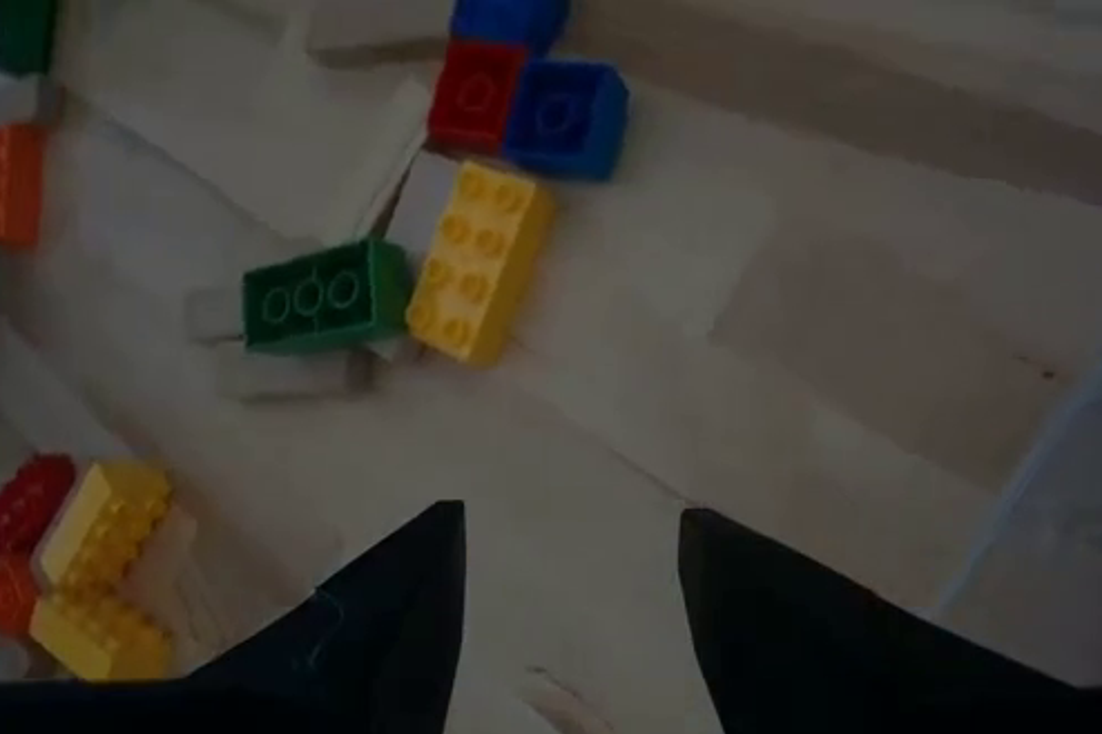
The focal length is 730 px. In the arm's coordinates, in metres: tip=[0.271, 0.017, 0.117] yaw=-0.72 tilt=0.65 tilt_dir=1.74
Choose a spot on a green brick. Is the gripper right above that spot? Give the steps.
Green brick: pixel (324, 295)
Where the gripper would land: (763, 478)
Error right in the image ≈ -0.144 m
Error up in the image ≈ 0.063 m
Image right, in the arm's axes = (cos(yaw), sin(yaw)) = (cos(-0.72), sin(-0.72)) = (0.752, -0.659)
Image up, in the arm's axes = (-sin(yaw), cos(yaw)) = (0.659, 0.752)
Move = error right · image right + error up · image up = -0.144 · (0.752, -0.659) + 0.063 · (0.659, 0.752) = (-0.067, 0.142) m
Target = tip + move = (0.271, 0.017) + (-0.067, 0.142) = (0.204, 0.159) m
Distance to move = √((-0.067)² + 0.142²) = 0.157 m
Lined up (within 0.02 m)? 0.157 ≥ 0.02, so no
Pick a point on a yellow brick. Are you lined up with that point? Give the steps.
Yellow brick: pixel (480, 257)
Where the gripper would land: (763, 478)
Error right in the image ≈ -0.088 m
Error up in the image ≈ 0.073 m
Image right, in the arm's axes = (cos(yaw), sin(yaw)) = (cos(-0.72), sin(-0.72)) = (0.752, -0.659)
Image up, in the arm's axes = (-sin(yaw), cos(yaw)) = (0.659, 0.752)
Move = error right · image right + error up · image up = -0.088 · (0.752, -0.659) + 0.073 · (0.659, 0.752) = (-0.018, 0.113) m
Target = tip + move = (0.271, 0.017) + (-0.018, 0.113) = (0.253, 0.130) m
Distance to move = √((-0.018)² + 0.113²) = 0.114 m
Lined up (within 0.02 m)? 0.114 ≥ 0.02, so no
